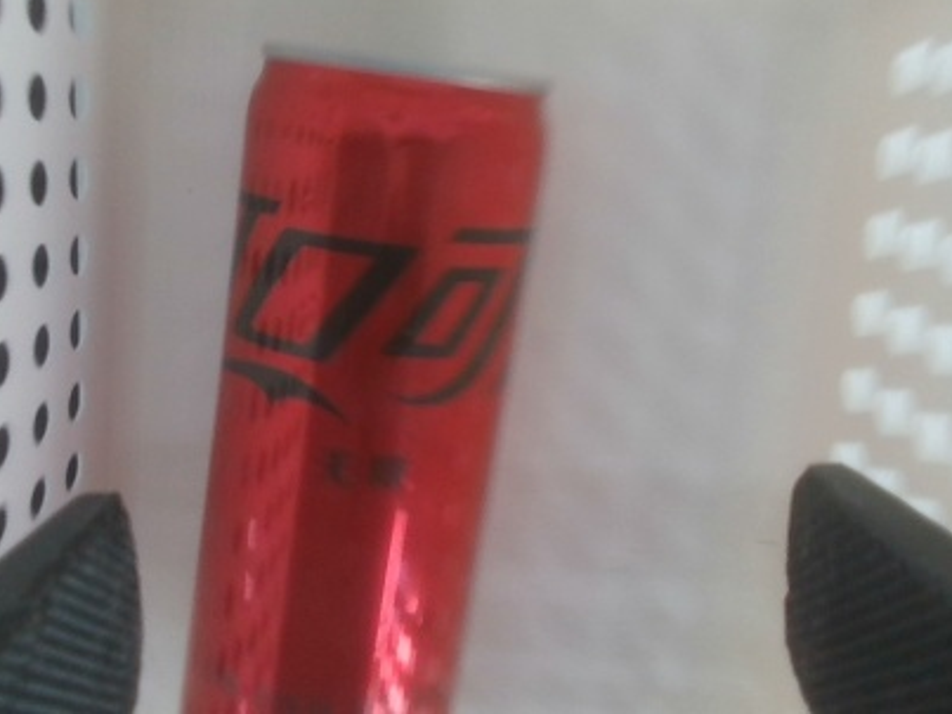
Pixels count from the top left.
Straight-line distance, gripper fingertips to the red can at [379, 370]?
It measures 0.075 m.
